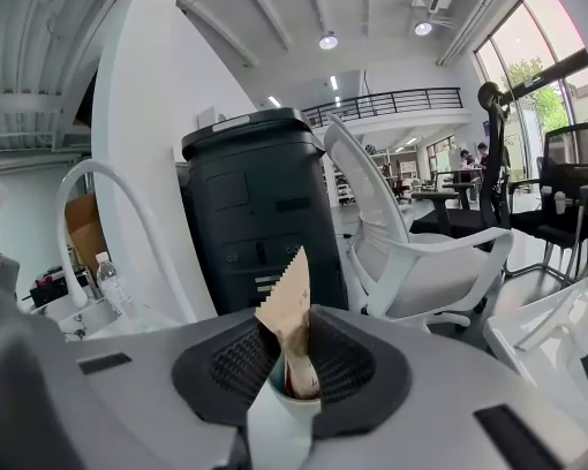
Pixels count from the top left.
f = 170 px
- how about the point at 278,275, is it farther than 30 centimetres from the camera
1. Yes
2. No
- 1
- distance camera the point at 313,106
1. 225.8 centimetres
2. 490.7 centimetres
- 2
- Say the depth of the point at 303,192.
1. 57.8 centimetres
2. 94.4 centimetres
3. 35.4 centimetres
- 1
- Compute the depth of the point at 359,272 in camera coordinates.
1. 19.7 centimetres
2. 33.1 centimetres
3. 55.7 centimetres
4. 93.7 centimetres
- 3
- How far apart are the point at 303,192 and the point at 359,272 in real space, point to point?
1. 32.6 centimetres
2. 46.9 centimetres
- 1
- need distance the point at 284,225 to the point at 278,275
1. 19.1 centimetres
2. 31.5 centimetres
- 1
